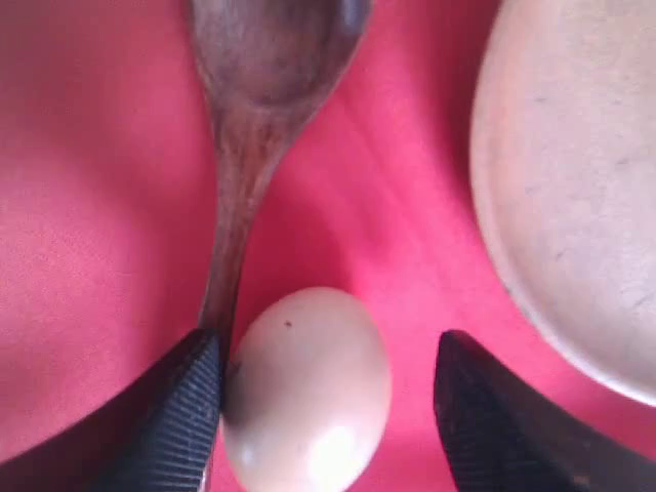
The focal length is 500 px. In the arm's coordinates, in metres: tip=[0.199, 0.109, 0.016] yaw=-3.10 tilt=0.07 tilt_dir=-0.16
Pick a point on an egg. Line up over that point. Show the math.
Egg: pixel (309, 394)
Spot straight below the gripper: (323, 360)
Gap right in the picture ≈ -0.002 m
Gap up in the picture ≈ 0.000 m
Picture right, in the arm's axes = (cos(yaw), sin(yaw)) = (cos(-3.10), sin(-3.10)) = (-0.999, -0.042)
Picture up, in the arm's axes = (-sin(yaw), cos(yaw)) = (0.042, -0.999)
Move = gap right × picture right + gap up × picture up = -0.002 × (-0.999, -0.042) + 0.000 × (0.042, -0.999) = (0.002, 0.000) m
Target = tip + move = (0.199, 0.109) + (0.002, 0.000) = (0.201, 0.109) m
Length of the move = √(0.002² + 0.000²) = 0.002 m
Already lined up (within 0.02 m)? 0.002 < 0.02, so yes
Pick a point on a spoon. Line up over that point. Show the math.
Spoon: pixel (247, 154)
Spot straight below the gripper: (323, 360)
Gap right in the picture ≈ -0.020 m
Gap up in the picture ≈ 0.046 m
Picture right, in the arm's axes = (cos(yaw), sin(yaw)) = (cos(-3.10), sin(-3.10)) = (-0.999, -0.042)
Picture up, in the arm's axes = (-sin(yaw), cos(yaw)) = (0.042, -0.999)
Move = gap right × picture right + gap up × picture up = -0.020 × (-0.999, -0.042) + 0.046 × (0.042, -0.999) = (0.022, -0.045) m
Target = tip + move = (0.199, 0.109) + (0.022, -0.045) = (0.221, 0.064) m
Length of the move = √(0.022² + (-0.045)²) = 0.050 m
Already lined up (within 0.02 m)? 0.050 ≥ 0.02, so no
